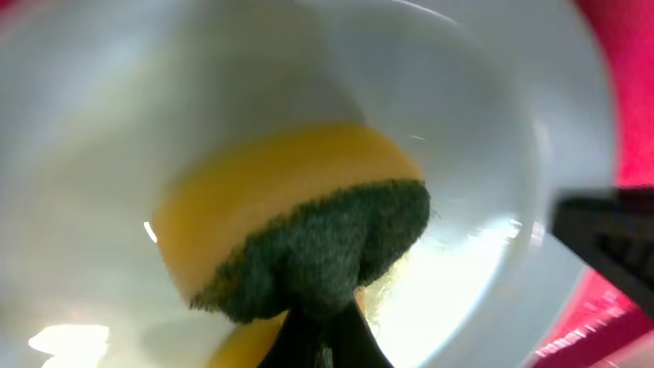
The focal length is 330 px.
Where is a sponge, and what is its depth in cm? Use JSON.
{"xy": [291, 220], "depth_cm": 7.7}
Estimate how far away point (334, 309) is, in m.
0.076
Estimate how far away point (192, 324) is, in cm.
9.8
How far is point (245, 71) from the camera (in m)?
0.077
